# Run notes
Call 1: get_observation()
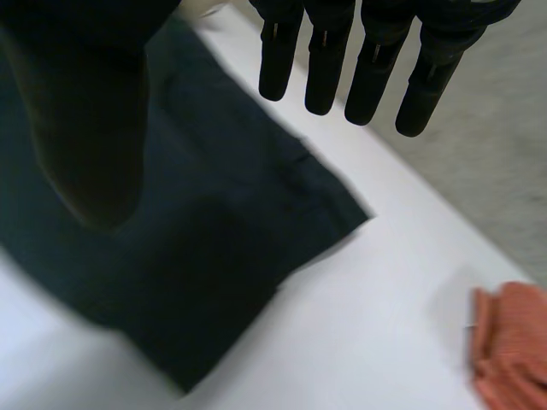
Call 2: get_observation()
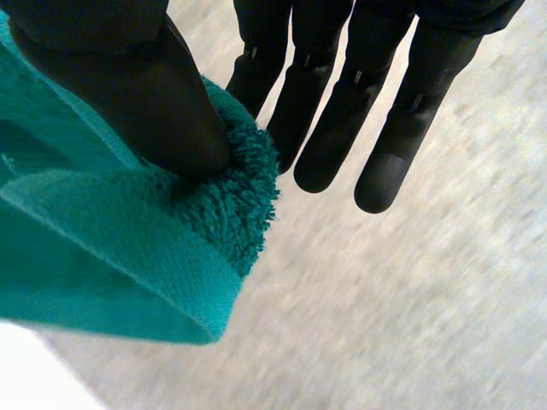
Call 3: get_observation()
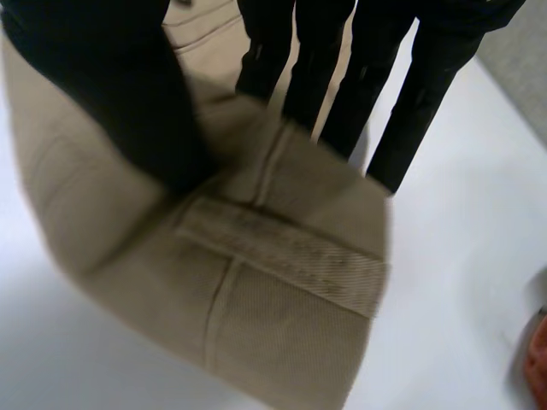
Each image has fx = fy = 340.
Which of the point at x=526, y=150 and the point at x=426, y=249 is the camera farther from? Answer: The point at x=526, y=150.
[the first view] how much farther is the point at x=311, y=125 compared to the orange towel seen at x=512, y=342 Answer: Around 24.2 cm.
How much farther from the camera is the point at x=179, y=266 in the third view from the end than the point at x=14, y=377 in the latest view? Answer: 10.0 cm.
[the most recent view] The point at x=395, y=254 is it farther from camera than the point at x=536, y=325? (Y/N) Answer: N.
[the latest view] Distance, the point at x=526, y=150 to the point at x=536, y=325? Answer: Around 29.7 cm.
